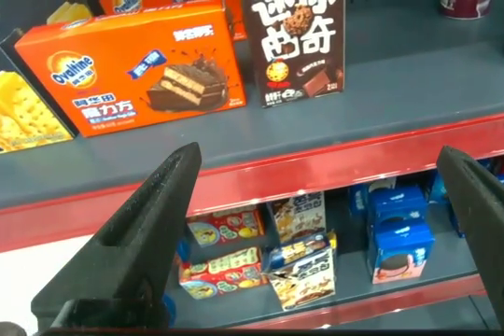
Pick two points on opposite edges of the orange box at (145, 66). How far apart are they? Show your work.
Physical size ≈ 16.8 cm
Endpoints: (44, 85), (234, 50)
Size in pixels = sqrt((234 - 44)^2 + (85 - 50)^2) = 193 px
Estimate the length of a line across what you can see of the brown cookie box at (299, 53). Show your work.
Physical size ≈ 8.9 cm
Endpoints: (252, 53), (343, 53)
Size in pixels = 343 - 252 = 91 px
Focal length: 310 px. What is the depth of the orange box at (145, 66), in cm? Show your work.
Distance from the camera = focal length * physical size / size in pixels = 310 * 16.8 / 193 = 27.0 cm
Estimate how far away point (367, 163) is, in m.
0.287
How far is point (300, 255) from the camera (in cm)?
48.0
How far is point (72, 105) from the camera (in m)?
0.286
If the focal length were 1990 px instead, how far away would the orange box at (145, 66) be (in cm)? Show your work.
Distance from the camera = focal length * physical size / size in pixels = 1990 * 16.8 / 193 = 173.2 cm
